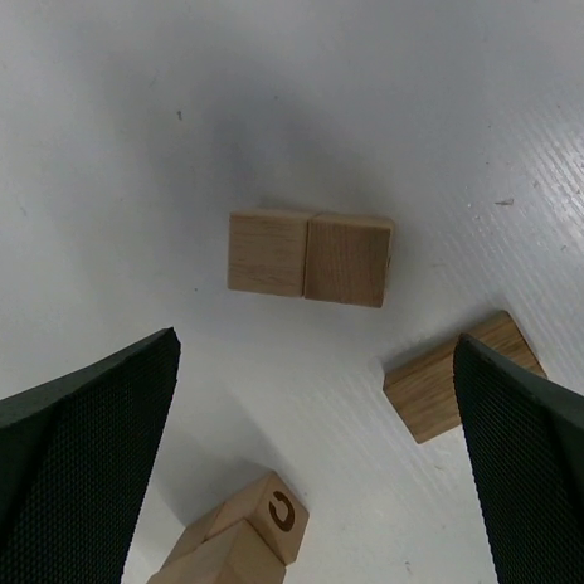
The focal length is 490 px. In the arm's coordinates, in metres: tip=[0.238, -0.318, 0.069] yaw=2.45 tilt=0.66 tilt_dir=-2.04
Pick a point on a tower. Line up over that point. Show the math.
Tower: at (241, 548)
Spot straight below the gripper: (334, 309)
Gap right in the image ≈ -0.036 m
Gap up in the image ≈ -0.098 m
Image right, in the arm's axes = (cos(yaw), sin(yaw)) = (cos(2.45), sin(2.45)) = (-0.770, 0.638)
Image up, in the arm's axes = (-sin(yaw), cos(yaw)) = (-0.638, -0.770)
Move = gap right × image right + gap up × image up = -0.036 × (-0.770, 0.638) + (-0.098) × (-0.638, -0.770) = (0.090, 0.052) m
Target = tip + move = (0.238, -0.318) + (0.090, 0.052) = (0.328, -0.266) m
Distance to move = √(0.090² + 0.052²) = 0.104 m
Lined up to begin with (within 0.02 m)? 0.104 ≥ 0.02, so no
